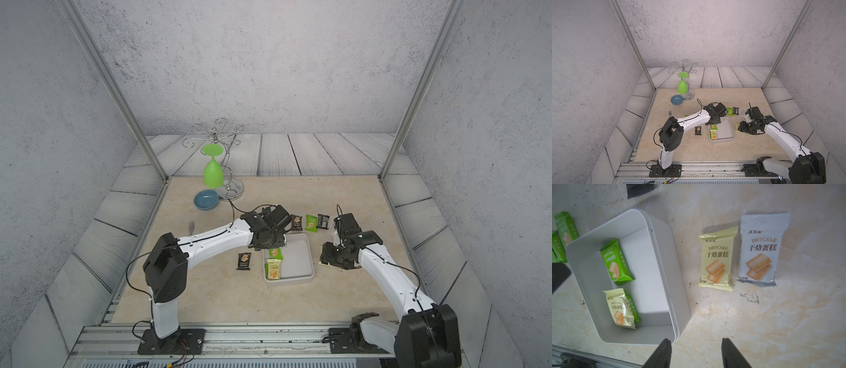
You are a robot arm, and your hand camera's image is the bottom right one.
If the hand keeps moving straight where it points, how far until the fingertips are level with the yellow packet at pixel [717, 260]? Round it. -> 0.08 m
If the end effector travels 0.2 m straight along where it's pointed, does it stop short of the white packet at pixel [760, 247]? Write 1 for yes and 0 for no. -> 0
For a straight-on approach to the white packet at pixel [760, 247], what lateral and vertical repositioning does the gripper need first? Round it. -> Right by 0.08 m and up by 0.06 m
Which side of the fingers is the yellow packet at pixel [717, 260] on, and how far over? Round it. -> Right by 0.03 m
